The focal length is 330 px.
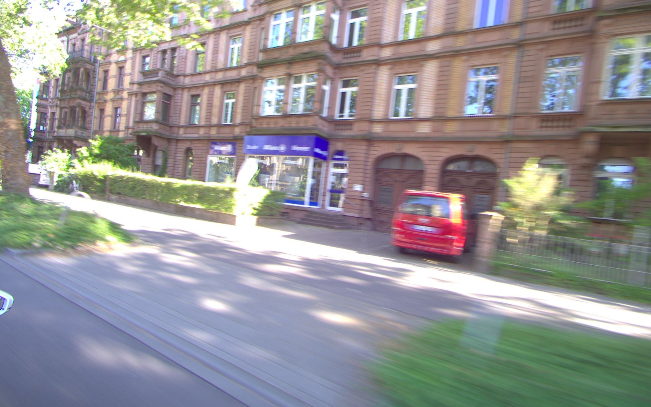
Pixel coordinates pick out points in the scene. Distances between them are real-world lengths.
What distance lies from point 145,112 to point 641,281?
29.2m

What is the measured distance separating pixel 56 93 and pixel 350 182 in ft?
126

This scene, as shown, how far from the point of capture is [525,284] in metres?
7.77

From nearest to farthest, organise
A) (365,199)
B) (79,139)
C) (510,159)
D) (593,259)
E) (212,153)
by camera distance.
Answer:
(593,259)
(510,159)
(365,199)
(212,153)
(79,139)

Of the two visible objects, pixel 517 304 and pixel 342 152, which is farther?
pixel 342 152

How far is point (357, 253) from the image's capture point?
9.74 meters

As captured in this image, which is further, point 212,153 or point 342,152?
point 212,153

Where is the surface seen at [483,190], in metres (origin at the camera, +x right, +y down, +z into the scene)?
(6.97, -0.97, 14.93)

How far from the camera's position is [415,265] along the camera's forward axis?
28.6ft

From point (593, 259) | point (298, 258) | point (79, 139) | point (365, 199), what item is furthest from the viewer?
point (79, 139)

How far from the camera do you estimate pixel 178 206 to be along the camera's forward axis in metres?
15.2

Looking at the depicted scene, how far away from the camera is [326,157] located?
1802cm

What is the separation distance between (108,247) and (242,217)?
266 inches

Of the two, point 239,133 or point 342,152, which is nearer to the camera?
point 342,152

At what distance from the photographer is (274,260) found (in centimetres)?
738

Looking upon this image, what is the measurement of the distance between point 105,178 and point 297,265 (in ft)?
55.4

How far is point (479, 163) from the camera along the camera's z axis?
1883cm

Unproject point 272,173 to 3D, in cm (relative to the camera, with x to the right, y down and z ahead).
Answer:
(-334, -232, 2044)

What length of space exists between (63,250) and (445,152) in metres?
14.0

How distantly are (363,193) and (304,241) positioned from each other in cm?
706

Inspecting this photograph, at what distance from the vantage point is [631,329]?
5153mm

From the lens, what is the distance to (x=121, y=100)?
29405 mm

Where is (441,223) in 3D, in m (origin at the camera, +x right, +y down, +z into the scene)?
(3.18, 0.28, 9.30)
